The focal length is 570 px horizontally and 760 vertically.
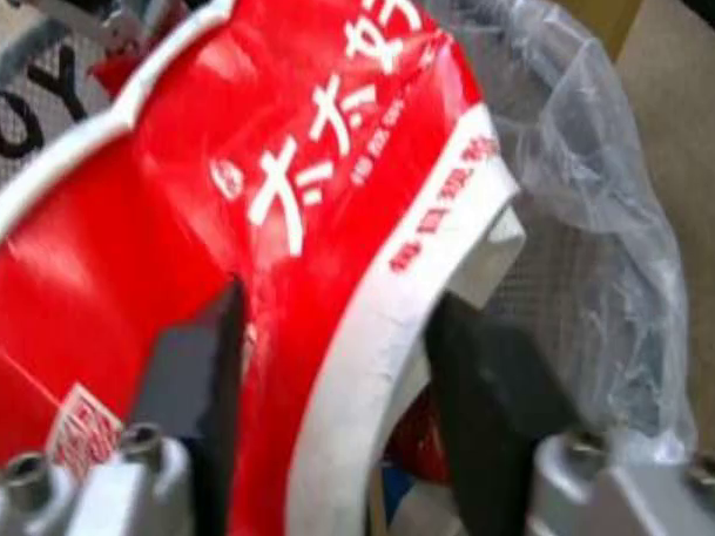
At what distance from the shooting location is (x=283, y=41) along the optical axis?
15.3 cm

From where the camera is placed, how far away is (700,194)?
74.7 cm

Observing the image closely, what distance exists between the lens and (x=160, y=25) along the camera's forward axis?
0.186 meters

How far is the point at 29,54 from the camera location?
18.1 centimetres

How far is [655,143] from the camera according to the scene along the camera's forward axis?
2.581 feet
